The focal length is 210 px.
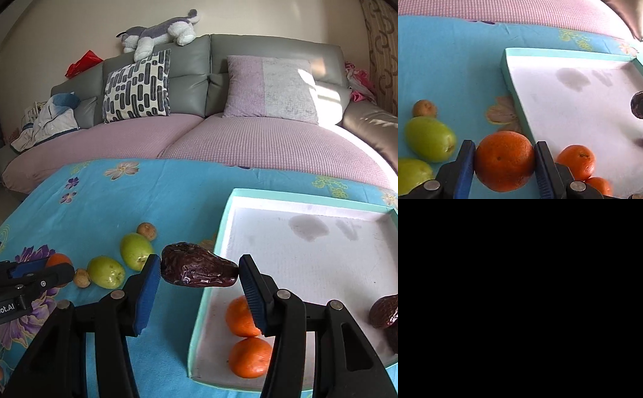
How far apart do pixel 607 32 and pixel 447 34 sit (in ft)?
1.443

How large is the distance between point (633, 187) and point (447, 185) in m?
0.235

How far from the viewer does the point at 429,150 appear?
0.162m

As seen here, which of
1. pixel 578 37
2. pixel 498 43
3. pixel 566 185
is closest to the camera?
pixel 566 185

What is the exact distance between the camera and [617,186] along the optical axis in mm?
213

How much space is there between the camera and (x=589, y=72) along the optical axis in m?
0.343

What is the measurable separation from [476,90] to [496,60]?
6.8cm

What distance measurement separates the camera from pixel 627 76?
379mm

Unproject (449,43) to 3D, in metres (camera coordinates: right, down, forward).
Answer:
(-0.105, -0.083, 0.289)

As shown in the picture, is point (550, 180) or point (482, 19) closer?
point (550, 180)

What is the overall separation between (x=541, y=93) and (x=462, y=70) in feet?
0.356

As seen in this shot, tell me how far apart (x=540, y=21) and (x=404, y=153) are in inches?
15.66

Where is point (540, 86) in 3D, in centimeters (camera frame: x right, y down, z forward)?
(2.7, -1.8, 28.3)

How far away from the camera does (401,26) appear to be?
0.928 feet

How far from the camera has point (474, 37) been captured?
314 millimetres

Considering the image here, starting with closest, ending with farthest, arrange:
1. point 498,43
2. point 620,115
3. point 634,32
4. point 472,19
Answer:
point 620,115, point 498,43, point 472,19, point 634,32

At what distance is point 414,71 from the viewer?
23.8 cm

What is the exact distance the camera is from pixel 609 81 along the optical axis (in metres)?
0.343

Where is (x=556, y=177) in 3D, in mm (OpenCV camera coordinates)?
(16, 34, 85)

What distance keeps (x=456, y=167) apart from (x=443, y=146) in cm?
8.7

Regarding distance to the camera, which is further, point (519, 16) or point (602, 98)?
point (519, 16)

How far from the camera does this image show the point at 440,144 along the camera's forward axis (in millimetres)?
166

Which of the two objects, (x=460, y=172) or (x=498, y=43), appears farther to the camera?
(x=498, y=43)
